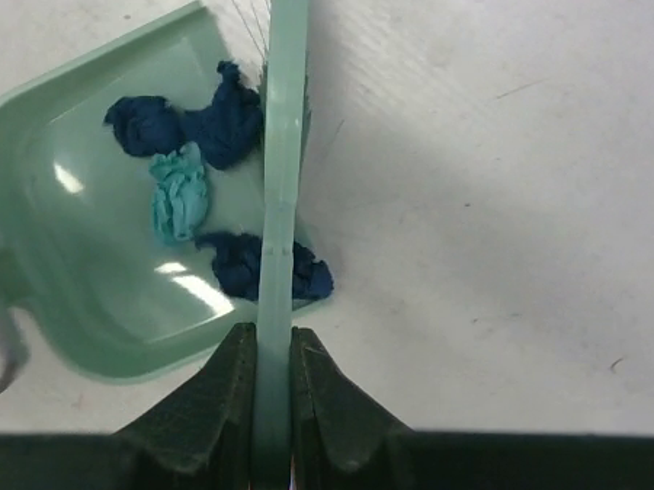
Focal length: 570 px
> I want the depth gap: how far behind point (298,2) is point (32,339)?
0.131 m
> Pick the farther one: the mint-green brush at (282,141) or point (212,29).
point (212,29)
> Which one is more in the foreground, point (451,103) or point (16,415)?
point (451,103)
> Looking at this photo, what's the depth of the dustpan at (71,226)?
0.270 m
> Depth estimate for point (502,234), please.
0.258 m
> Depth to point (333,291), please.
0.267 m
